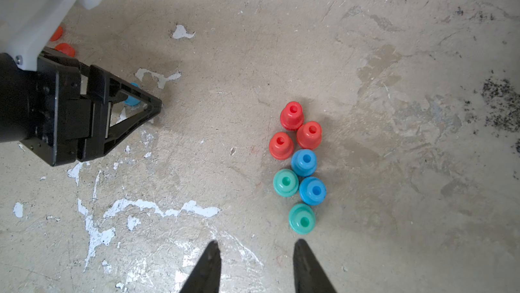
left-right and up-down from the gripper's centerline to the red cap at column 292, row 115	Right: 3.5 centimeters and up: 0.2 centimeters
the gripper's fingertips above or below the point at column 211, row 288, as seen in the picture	Above
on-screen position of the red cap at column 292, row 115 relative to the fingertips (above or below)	Above
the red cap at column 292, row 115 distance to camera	21.6 centimeters
